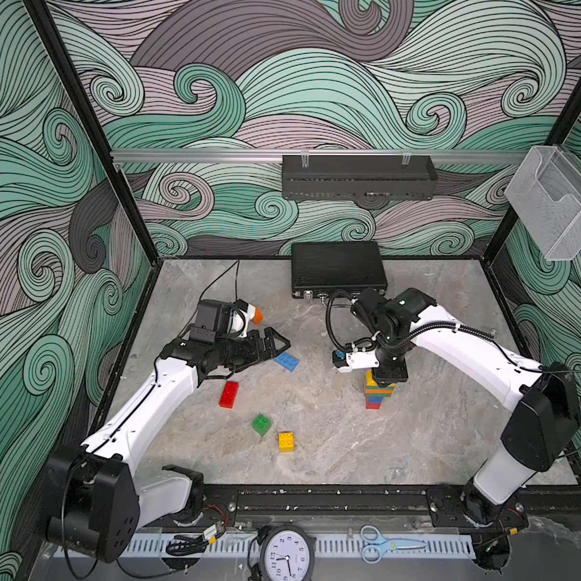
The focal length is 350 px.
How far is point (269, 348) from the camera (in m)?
0.715
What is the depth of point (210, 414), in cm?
88.7
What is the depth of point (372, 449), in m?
0.832
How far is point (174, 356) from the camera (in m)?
0.576
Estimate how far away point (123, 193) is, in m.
1.055
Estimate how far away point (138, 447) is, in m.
0.449
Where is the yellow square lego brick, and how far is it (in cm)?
(286, 440), 80.7 cm
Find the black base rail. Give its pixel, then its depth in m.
(395, 497), 0.769 m
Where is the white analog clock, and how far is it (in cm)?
(287, 553), 67.9 cm
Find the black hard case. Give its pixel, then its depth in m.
(316, 269), 1.134 m
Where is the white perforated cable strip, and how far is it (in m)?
(342, 545), 0.711 m
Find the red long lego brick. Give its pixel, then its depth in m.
(231, 389), 0.909 m
